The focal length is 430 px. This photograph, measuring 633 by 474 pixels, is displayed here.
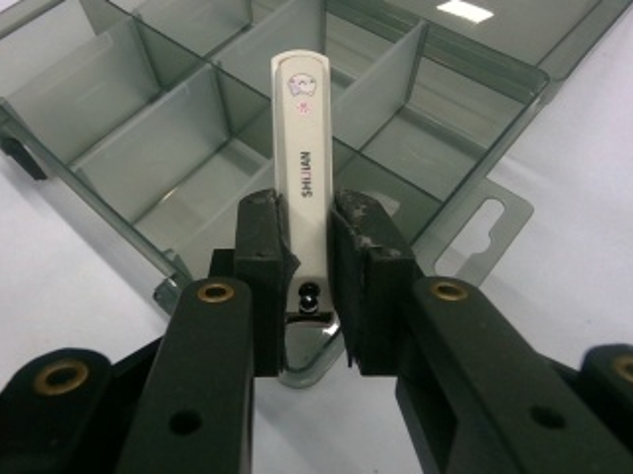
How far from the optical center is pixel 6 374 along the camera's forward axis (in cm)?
14.0

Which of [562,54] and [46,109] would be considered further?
[562,54]

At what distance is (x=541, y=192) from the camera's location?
0.582 ft

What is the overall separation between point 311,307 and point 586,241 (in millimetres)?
120

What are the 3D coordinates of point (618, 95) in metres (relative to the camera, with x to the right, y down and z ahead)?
(0.132, -0.062, 0.202)

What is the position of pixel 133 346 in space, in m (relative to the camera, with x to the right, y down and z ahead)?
(-0.064, 0.038, 0.144)

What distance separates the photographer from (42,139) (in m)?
0.162

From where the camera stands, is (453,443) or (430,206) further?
(430,206)

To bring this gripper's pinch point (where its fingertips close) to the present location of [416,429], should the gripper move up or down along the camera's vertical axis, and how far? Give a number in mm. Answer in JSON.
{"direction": "down", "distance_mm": 26}

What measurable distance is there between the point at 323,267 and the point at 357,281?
0.063 feet

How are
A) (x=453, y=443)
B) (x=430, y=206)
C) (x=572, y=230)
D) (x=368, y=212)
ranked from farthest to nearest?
1. (x=572, y=230)
2. (x=430, y=206)
3. (x=368, y=212)
4. (x=453, y=443)

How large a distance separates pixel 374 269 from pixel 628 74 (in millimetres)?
201

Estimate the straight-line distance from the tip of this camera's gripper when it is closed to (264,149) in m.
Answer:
0.079

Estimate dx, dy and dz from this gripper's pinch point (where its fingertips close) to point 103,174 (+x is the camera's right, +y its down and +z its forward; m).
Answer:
(-0.070, -0.028, 0.027)

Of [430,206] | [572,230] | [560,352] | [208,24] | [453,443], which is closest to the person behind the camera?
[453,443]

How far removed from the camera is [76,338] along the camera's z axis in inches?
5.76

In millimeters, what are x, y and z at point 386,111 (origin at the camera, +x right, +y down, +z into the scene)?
(29, -52, 183)

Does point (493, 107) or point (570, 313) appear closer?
point (570, 313)

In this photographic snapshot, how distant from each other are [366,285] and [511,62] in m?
0.118

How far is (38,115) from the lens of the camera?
15.6 cm

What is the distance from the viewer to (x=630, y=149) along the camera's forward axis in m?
0.187

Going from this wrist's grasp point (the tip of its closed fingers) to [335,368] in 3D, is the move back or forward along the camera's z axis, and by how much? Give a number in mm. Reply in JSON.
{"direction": "forward", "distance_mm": 32}

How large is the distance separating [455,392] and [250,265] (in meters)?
0.038

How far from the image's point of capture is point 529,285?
0.159 m

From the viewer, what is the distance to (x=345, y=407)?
138mm

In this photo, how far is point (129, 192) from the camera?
0.154 m

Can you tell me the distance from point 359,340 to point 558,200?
13.1cm
